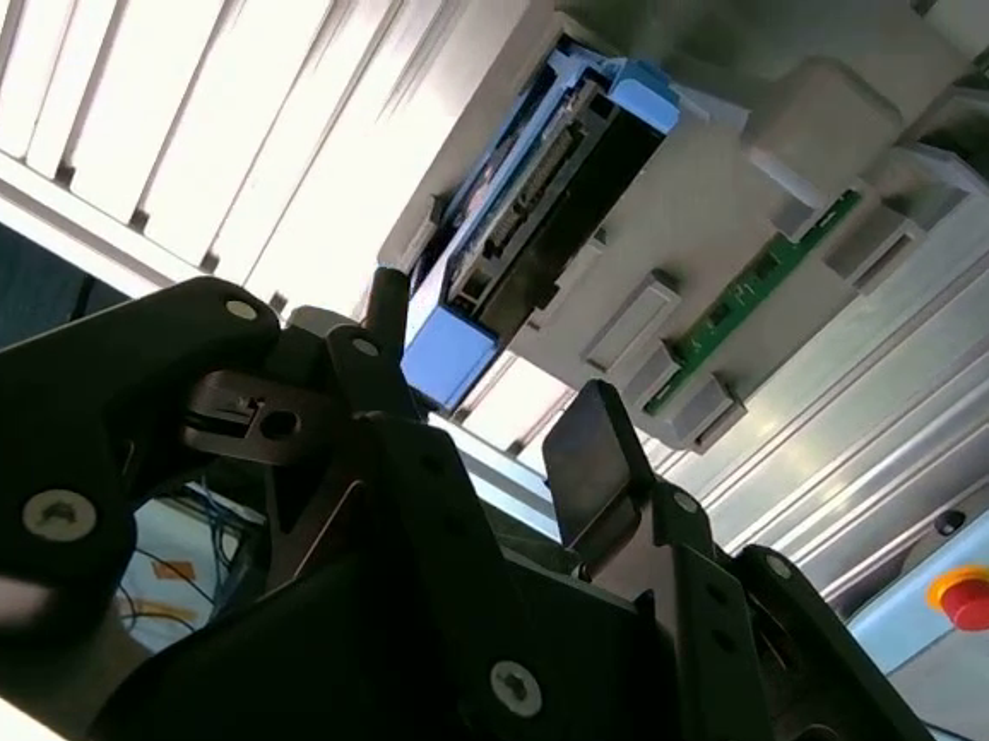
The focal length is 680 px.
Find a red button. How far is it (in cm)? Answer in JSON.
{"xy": [964, 599], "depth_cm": 36.9}
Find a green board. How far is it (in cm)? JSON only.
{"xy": [781, 255], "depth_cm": 30.9}
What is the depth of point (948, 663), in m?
0.425
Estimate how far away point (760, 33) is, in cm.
28.0
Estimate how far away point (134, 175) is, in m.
0.331
